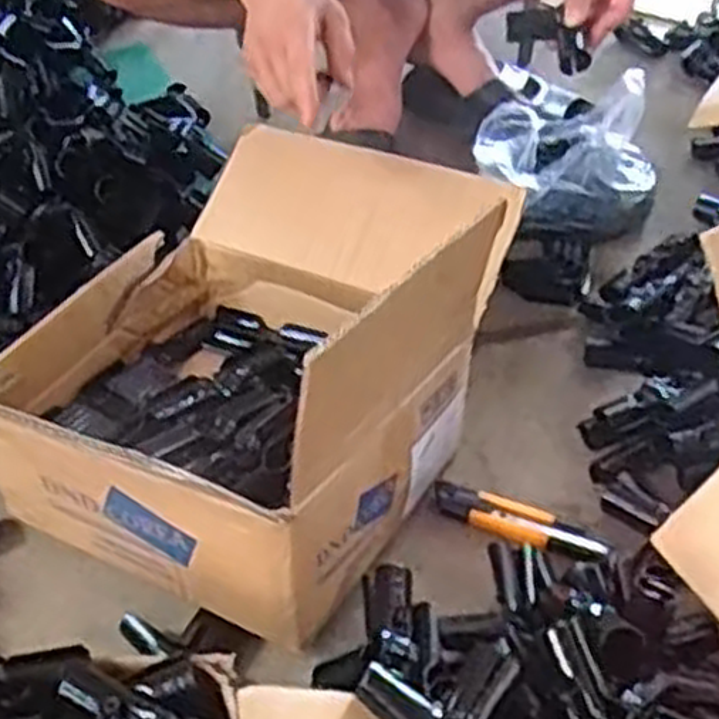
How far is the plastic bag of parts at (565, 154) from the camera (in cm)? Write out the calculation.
Opposite edges: (475, 163), (651, 163)
Physical span: about 19.6 cm
Span in pixels = 651 - 475 = 176 px
Focal length: about 1040 px
Depth = focal length * physical span / span in pixels = 1040 * 19.6 / 176 = 115.8 cm
